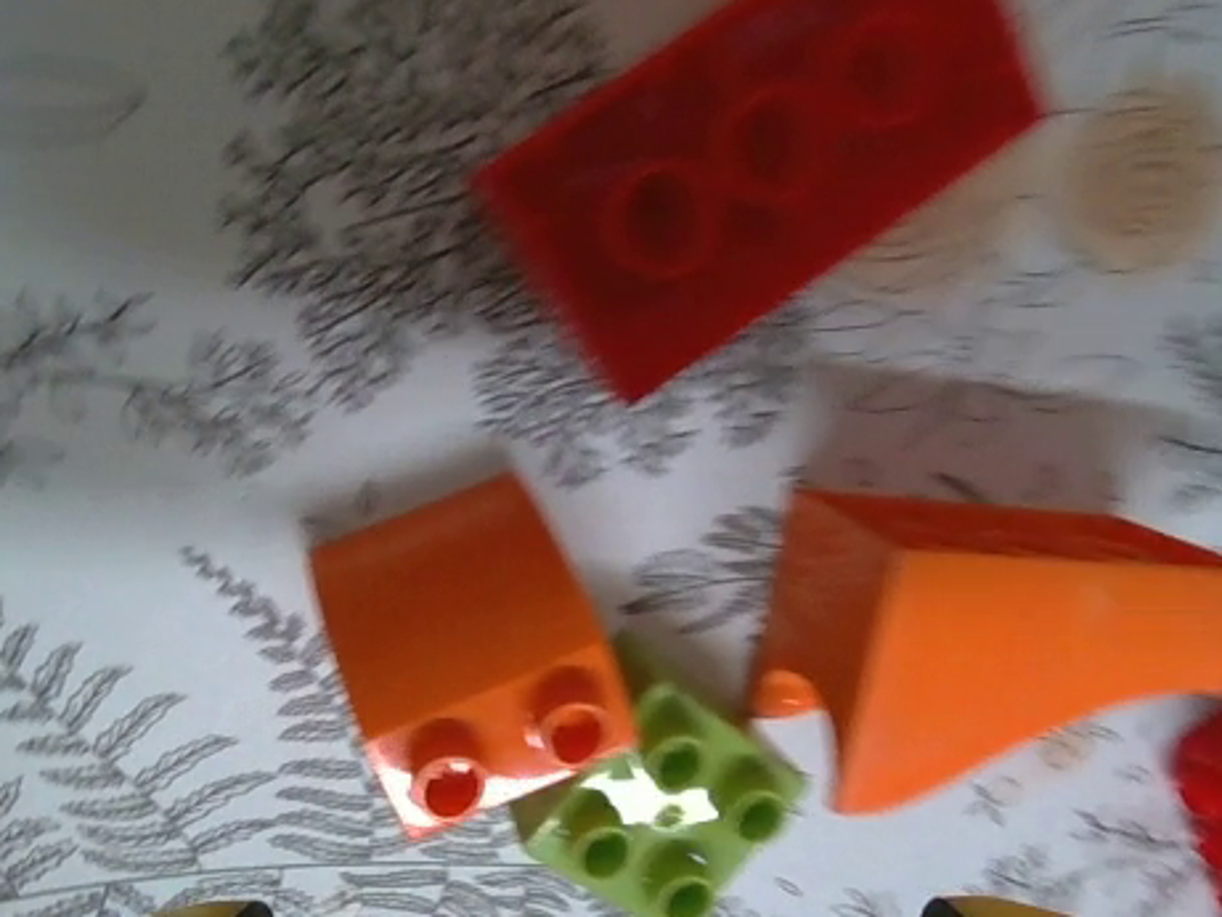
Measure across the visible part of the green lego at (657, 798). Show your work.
Actual size ≈ 3.1 cm
Endpoints: (597, 894), (712, 713)
Size in the image = √((712 − 597)² + (894 − 713)²) = 214 px
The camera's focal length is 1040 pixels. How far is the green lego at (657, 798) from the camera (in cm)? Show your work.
Distance from the camera = focal length × actual size ÷ size in the image = 1040 × 3.1 ÷ 214 = 15.1 cm
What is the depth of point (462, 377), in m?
0.140
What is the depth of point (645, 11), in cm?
13.1
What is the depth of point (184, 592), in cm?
13.9
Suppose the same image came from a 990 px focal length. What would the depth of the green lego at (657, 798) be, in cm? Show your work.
Distance from the camera = focal length × actual size ÷ size in the image = 990 × 3.1 ÷ 214 = 14.3 cm
